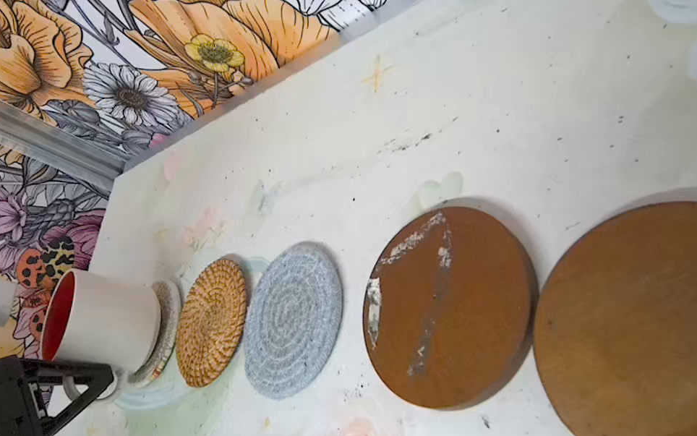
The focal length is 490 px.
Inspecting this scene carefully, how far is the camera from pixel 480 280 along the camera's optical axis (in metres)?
0.264

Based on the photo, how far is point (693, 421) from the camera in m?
0.184

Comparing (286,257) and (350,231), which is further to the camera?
(286,257)

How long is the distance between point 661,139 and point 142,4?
477 millimetres

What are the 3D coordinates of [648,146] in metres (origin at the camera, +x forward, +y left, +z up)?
(0.243, -0.148, 0.033)

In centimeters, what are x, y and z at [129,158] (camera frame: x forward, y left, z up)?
(79.6, 35.9, 8.9)

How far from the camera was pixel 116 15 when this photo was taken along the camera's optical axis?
51.9 centimetres

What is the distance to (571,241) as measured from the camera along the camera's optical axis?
0.250m

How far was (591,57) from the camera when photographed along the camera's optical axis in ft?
0.921

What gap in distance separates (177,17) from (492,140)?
370mm

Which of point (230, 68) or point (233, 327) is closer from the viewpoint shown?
point (233, 327)

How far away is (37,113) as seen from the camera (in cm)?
71.0

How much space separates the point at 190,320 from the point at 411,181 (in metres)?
0.254

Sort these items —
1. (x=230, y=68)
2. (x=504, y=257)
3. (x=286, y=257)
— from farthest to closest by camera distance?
(x=230, y=68)
(x=286, y=257)
(x=504, y=257)

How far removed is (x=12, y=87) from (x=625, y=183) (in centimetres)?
73.6

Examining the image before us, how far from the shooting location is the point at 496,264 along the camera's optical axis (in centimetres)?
26.1

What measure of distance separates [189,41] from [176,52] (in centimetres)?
2.8

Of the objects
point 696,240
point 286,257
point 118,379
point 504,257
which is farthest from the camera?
point 118,379

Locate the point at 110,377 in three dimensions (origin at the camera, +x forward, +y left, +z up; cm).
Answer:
(43.4, 21.5, -13.5)

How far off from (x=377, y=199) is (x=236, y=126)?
0.831 ft

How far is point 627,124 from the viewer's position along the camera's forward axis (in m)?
0.253

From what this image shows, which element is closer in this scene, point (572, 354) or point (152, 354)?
point (572, 354)

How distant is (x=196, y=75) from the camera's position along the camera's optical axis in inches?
23.32
